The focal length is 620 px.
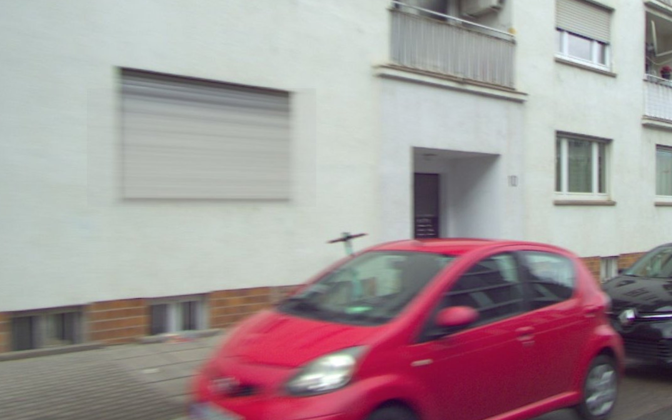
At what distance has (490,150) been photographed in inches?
423

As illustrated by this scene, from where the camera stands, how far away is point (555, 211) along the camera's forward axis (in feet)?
39.1

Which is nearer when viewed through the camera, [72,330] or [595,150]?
[72,330]

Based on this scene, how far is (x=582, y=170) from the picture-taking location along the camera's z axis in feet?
43.2

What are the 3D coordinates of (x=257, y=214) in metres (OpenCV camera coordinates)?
(-0.99, 0.05, 8.14)

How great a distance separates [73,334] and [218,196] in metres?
2.18

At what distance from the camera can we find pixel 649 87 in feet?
46.0

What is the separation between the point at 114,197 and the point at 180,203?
29.1 inches

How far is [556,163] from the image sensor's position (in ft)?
39.1

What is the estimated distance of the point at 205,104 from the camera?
787 centimetres

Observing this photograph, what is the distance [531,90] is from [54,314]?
28.8ft

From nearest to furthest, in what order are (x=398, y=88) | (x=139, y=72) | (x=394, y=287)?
(x=394, y=287), (x=139, y=72), (x=398, y=88)

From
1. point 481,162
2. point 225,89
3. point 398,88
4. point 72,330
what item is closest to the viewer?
point 72,330

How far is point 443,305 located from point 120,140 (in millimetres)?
4151

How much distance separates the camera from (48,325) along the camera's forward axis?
6.86 m

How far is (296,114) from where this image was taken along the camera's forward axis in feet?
28.0

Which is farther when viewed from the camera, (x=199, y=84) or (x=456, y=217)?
(x=456, y=217)

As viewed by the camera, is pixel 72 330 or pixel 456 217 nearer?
pixel 72 330

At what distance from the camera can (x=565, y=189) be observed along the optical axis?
12.4m

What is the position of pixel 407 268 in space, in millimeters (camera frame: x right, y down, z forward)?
(639, 498, 5422)

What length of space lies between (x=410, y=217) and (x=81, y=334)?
4.84 meters

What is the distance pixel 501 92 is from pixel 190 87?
564 centimetres

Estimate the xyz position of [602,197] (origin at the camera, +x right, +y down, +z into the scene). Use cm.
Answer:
(580, -26, 1304)
